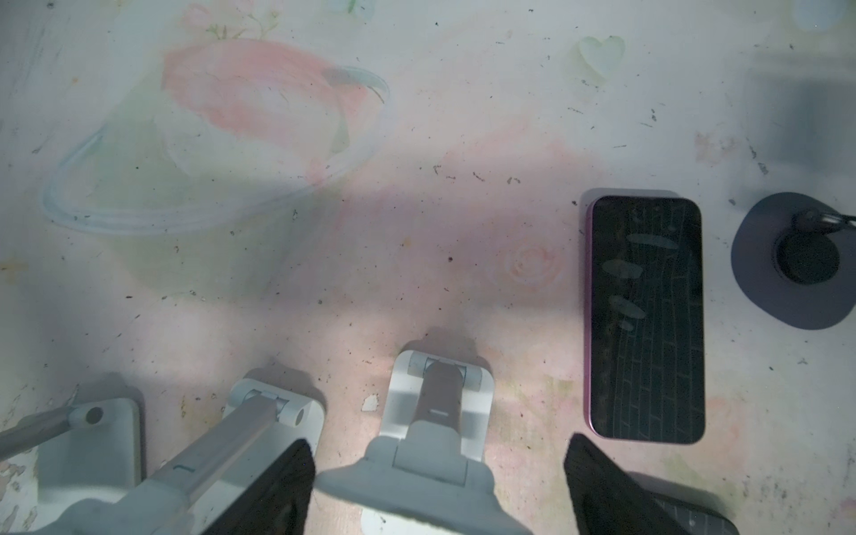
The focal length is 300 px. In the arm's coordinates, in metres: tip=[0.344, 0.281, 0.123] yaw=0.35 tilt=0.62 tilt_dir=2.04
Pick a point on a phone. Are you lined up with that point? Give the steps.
Phone: at (643, 273)
Spot straight below the gripper: (436, 433)
Error right in the image ~ 0.130 m
Error up in the image ~ 0.068 m
Image right, in the arm's axes = (cos(yaw), sin(yaw)) = (cos(0.35), sin(0.35)) = (0.939, 0.343)
Image up, in the arm's axes = (-sin(yaw), cos(yaw)) = (-0.343, 0.939)
Move = error right * image right + error up * image up = 0.130 * (0.939, 0.343) + 0.068 * (-0.343, 0.939) = (0.099, 0.108) m
New position = tip + move = (0.344, 0.281) + (0.099, 0.108) = (0.443, 0.389) m
Length of the move = sqrt(0.099**2 + 0.108**2) = 0.147 m
Lined up (within 0.02 m)? 0.147 >= 0.02, so no
